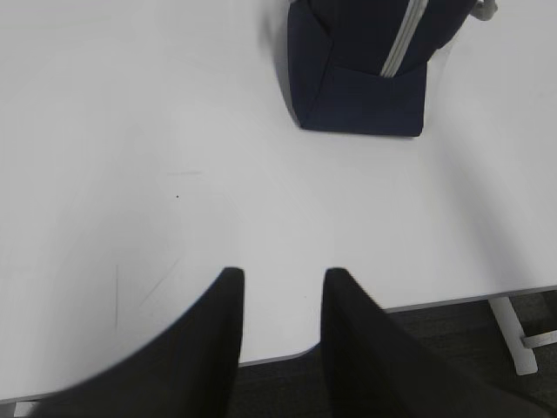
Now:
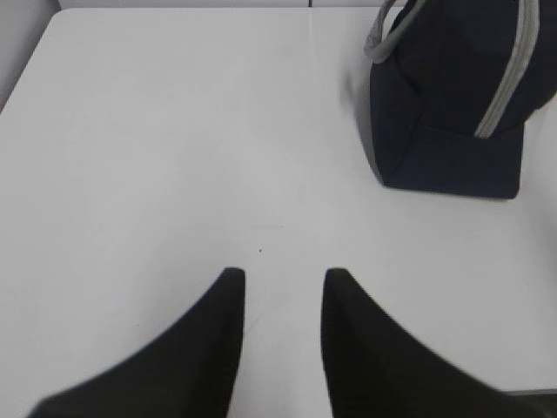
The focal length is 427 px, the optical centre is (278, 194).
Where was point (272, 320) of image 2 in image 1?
[192, 263]
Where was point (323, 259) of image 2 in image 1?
[241, 201]
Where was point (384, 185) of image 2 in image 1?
[300, 127]
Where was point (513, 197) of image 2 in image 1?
[418, 135]
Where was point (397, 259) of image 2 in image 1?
[312, 198]
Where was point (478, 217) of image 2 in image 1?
[386, 155]
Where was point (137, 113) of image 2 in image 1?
[35, 55]
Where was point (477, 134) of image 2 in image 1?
[383, 73]
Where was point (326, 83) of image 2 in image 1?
[243, 23]
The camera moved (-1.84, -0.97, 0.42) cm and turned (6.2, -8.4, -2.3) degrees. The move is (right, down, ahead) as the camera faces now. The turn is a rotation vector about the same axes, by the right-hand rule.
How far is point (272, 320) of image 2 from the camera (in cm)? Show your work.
Same point in image 1: (192, 263)
Lens distortion: small
Corrected for the turn = (192, 263) rotated by (-6.2, 8.4, 2.3) degrees = (251, 307)
Disparity in x = 251 - 272 = -21 px
Pixels from centre = 251 - 278 = -27 px
Depth = (focal length * move right - pixels from centre * move ahead) / disparity = (427 * (-1.84) - (-27) * 0.42) / (-21) = (-785.68 - (-11.34)) / (-21) = -774.34 / (-21) = 36.9 cm
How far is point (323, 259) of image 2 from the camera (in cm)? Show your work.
Same point in image 1: (241, 201)
Lens distortion: small
Corrected for the turn = (241, 201) rotated by (-6.2, 8.4, 2.3) degrees = (303, 247)
Disparity in x = 303 - 323 = -20 px
Pixels from centre = 303 - 278 = 25 px
Depth = (focal length * move right - pixels from centre * move ahead) / disparity = (427 * (-1.84) - 25 * 0.42) / (-20) = (-785.68 - 10.5) / (-20) = -796.18 / (-20) = 39.8 cm
